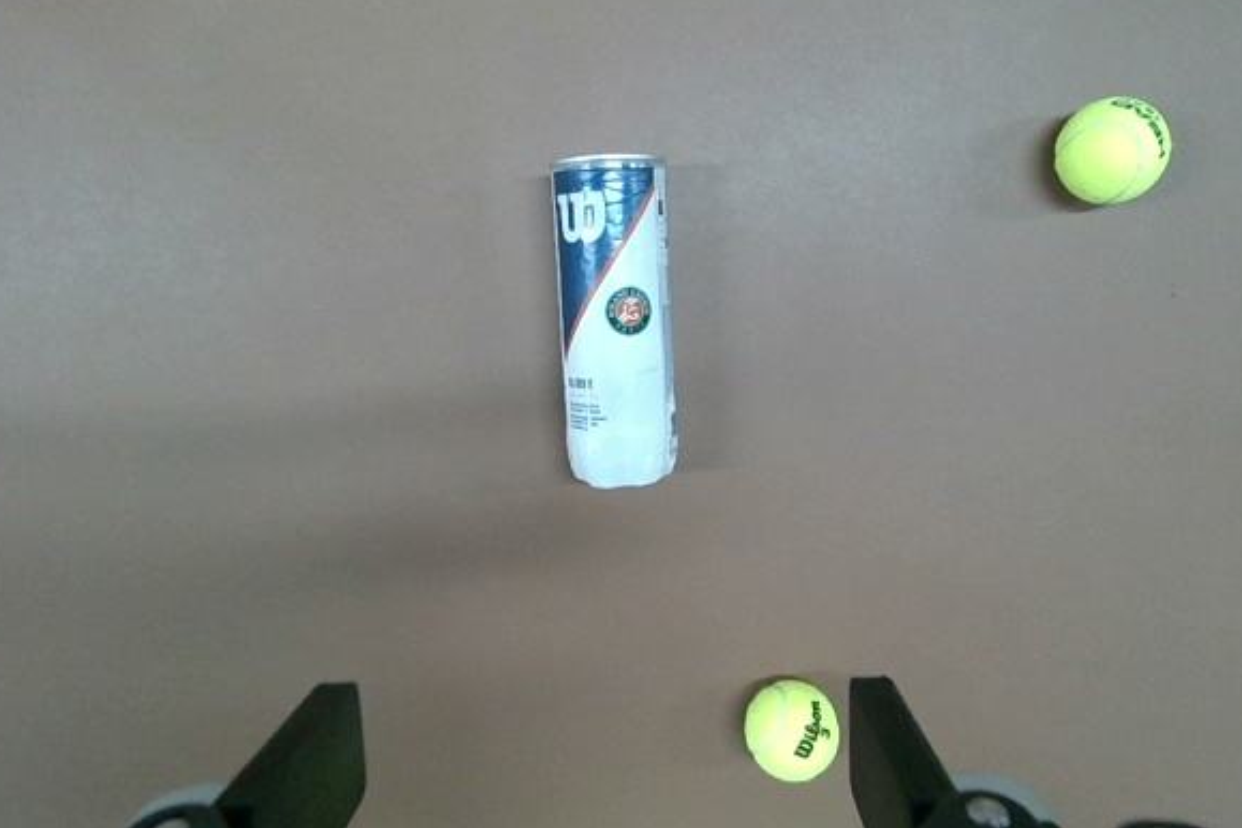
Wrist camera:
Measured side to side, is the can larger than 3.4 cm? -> yep
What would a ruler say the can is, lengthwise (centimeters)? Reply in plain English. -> The longest visible dimension of the can is 20.7 cm.
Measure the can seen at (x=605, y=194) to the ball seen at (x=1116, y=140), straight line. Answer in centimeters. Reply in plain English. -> The distance separating the can seen at (x=605, y=194) and the ball seen at (x=1116, y=140) is roughly 31.8 cm.
